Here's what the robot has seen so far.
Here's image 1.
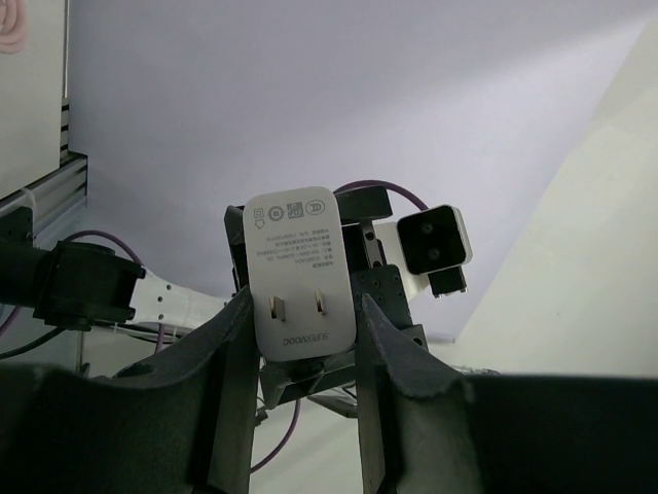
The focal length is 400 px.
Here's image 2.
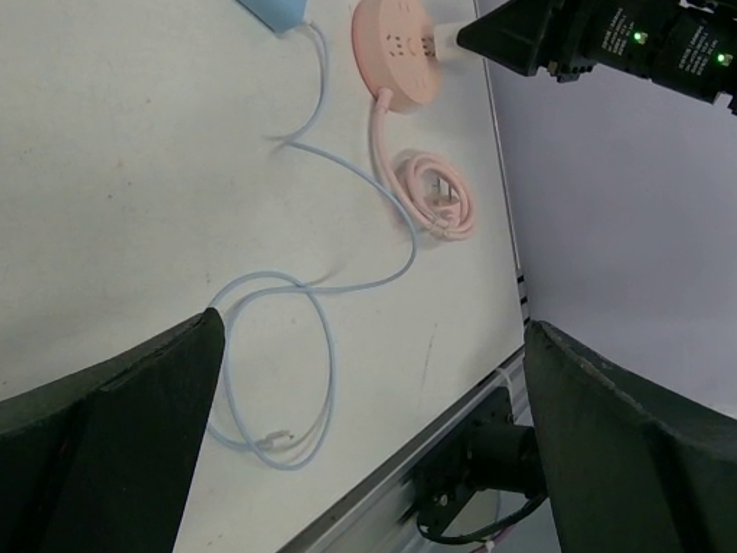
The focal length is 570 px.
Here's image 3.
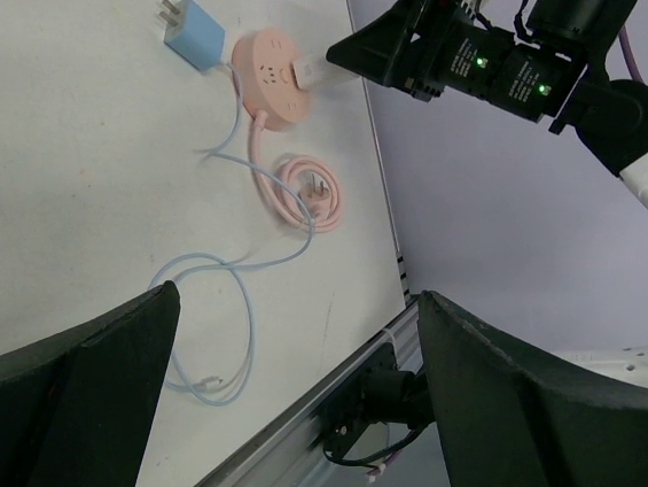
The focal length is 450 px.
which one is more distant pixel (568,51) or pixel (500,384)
Pixel (568,51)
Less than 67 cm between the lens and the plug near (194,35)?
Yes
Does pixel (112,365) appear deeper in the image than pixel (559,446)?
Yes
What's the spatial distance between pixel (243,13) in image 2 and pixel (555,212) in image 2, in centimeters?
51.7 cm
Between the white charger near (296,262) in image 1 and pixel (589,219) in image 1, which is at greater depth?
Pixel (589,219) in image 1
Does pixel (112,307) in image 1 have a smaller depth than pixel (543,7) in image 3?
No
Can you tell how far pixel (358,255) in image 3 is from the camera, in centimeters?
62.7 cm
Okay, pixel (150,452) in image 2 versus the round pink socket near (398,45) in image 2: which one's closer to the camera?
Pixel (150,452) in image 2
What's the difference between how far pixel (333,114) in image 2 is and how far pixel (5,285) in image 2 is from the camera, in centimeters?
18.9 cm
